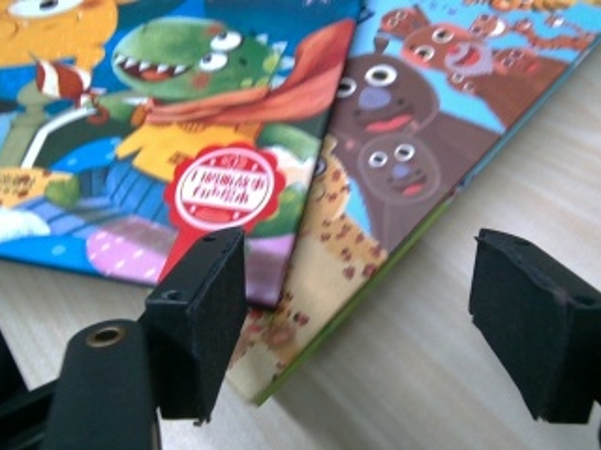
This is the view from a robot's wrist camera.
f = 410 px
In camera coordinates, point 258,143 has a depth of 14.1 centimetres.
The distance between the lens and point 352,329 is 14.0 centimetres.
Relative to point 307,289, point 446,351 is further back by 2.0 centimetres.
In the depth comparison of point 100,40 and point 239,355, the closer one is point 239,355.
As far as I can tell, point 429,77 is 15.8 centimetres from the camera.
Point 258,143 and point 307,289 are 5.7 centimetres apart.
The direct distance between point 352,329 and point 429,77 works out to 10.1 centimetres.
